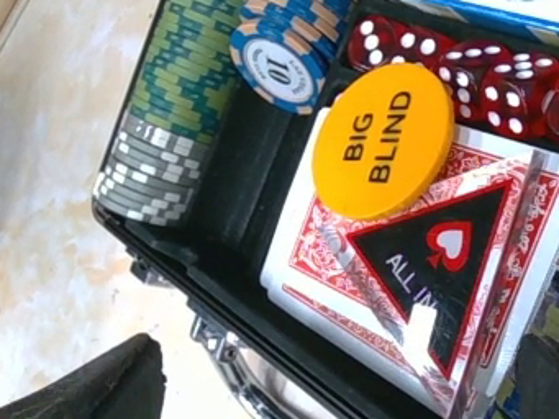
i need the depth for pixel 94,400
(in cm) 11.2
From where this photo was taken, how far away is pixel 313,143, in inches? 9.1
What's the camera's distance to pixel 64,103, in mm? 415
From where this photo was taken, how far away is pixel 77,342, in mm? 364
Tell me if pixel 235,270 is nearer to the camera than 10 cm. no
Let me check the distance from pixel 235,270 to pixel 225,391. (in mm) 61
